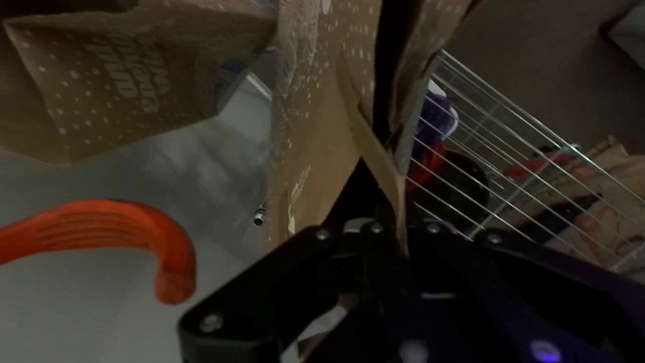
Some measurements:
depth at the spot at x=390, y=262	10.1 centimetres
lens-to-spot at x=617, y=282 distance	10.0 centimetres
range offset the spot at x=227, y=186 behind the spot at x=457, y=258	76.8 centimetres
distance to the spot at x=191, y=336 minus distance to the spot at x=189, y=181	-72.1 centimetres
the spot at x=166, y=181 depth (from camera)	75.4 centimetres
